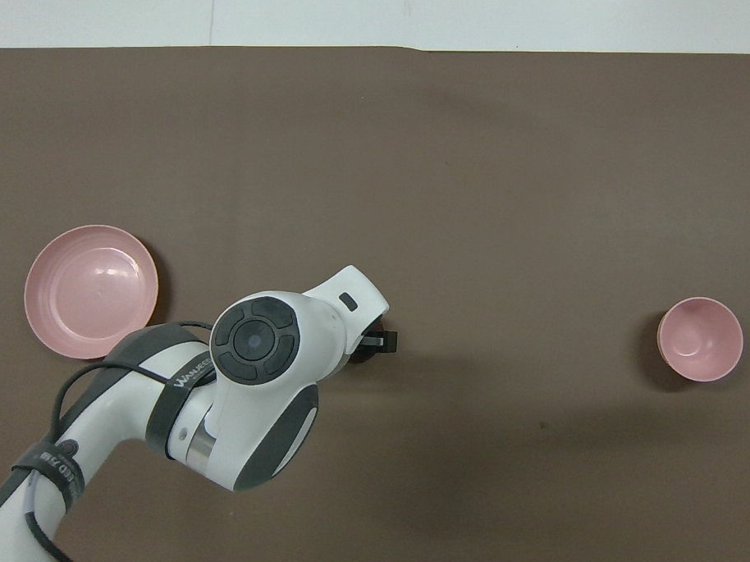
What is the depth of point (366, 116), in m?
0.919
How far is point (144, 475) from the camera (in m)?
0.820
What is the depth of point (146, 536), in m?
0.810
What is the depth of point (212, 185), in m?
0.890
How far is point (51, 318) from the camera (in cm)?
84.9
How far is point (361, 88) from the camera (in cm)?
92.4
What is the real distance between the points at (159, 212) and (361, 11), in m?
0.464
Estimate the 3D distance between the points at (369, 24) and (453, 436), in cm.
68.3
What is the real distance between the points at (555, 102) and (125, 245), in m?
0.716
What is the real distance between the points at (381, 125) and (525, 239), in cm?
29.9
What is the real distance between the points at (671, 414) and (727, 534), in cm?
18.5
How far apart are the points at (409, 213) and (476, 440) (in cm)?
36.5
